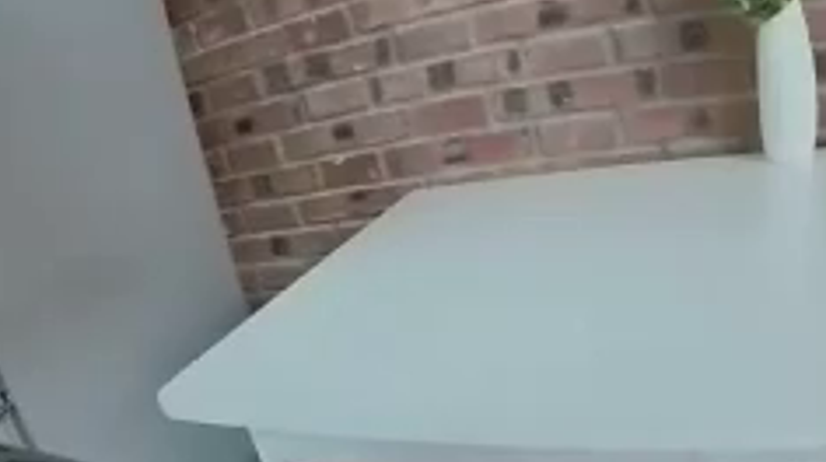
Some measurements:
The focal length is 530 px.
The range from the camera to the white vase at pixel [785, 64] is 20.0 inches.
